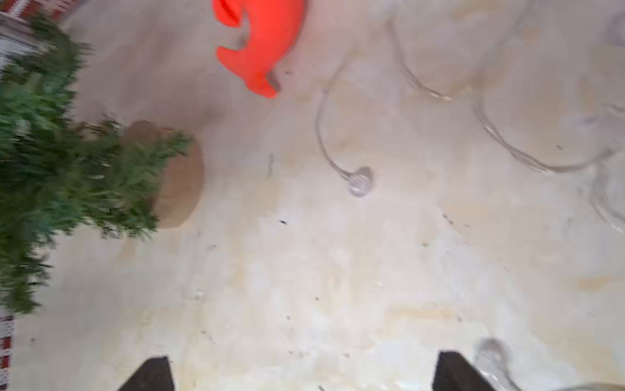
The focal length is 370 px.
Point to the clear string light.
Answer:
(359, 182)

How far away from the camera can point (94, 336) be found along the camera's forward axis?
487 mm

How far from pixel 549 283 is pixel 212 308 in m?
0.286

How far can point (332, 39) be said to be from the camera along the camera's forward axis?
0.324 meters

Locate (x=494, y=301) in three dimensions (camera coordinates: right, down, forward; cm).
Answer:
(11.3, 6.1, 23.9)

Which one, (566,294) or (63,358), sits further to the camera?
(63,358)

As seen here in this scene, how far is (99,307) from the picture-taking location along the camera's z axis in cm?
48.8

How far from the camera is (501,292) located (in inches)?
9.32

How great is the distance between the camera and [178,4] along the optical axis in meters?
0.462

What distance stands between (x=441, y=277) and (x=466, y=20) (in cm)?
16.9

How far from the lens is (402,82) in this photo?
0.284 meters

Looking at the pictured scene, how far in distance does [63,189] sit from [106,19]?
44.2 centimetres

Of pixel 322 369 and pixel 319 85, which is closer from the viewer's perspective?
pixel 322 369

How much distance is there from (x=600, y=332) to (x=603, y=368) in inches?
0.67

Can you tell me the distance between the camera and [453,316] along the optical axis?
0.251m

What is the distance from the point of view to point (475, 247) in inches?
9.73

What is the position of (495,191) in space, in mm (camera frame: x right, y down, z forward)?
(117, -3, 243)
